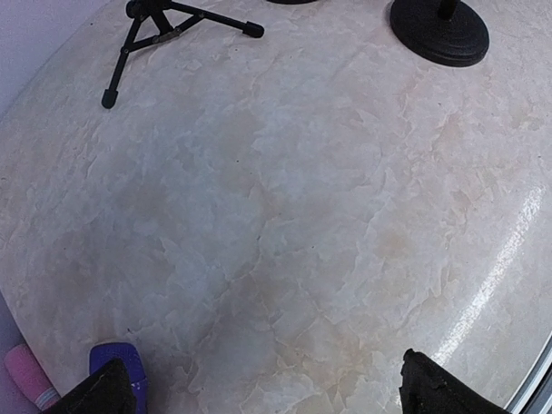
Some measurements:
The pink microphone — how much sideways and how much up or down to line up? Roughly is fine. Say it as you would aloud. Two hundred fifty-six millimetres to the left, one hundred sixty-three millimetres down
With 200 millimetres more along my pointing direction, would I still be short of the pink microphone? No
